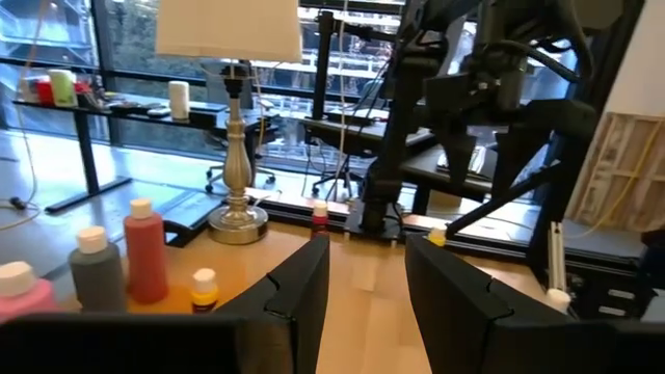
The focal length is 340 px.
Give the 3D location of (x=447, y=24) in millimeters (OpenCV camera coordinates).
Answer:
(166, -246, 496)

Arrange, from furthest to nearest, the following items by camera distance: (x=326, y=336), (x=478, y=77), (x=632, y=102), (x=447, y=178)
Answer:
(x=632, y=102) → (x=447, y=178) → (x=326, y=336) → (x=478, y=77)

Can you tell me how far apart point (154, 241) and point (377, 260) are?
416 mm

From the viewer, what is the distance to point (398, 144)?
0.663 metres

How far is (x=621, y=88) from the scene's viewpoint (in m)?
2.726

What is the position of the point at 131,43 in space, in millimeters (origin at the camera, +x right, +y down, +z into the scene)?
(-2105, -1519, 3432)

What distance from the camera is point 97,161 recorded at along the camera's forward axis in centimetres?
338.0

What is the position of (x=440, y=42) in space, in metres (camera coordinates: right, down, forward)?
(0.171, -0.243, 0.548)

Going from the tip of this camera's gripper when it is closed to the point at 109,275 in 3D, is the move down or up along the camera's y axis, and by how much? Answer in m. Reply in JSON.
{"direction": "down", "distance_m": 0.083}

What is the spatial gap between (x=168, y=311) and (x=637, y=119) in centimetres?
368.2

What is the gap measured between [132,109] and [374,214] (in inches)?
78.18

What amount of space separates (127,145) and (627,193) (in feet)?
16.744

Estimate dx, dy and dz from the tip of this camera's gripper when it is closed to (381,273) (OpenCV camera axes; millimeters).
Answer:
(79, 142, 542)

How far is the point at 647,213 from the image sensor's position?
300.5 cm

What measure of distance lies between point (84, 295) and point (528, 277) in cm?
75.4

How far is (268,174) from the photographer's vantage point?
3423mm

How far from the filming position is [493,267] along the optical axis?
2.328 ft

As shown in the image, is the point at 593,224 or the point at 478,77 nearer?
the point at 478,77

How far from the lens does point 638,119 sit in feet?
9.145

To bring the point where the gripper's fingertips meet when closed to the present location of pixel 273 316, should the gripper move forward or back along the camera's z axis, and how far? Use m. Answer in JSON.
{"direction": "back", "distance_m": 0.052}

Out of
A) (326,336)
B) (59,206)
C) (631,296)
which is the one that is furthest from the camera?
(59,206)

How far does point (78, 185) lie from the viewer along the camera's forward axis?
2820 mm

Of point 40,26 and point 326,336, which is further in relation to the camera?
point 40,26

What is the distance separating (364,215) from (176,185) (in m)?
2.748

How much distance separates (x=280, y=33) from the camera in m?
0.557

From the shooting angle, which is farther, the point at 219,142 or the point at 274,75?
the point at 274,75

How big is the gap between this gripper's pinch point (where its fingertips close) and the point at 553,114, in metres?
0.262
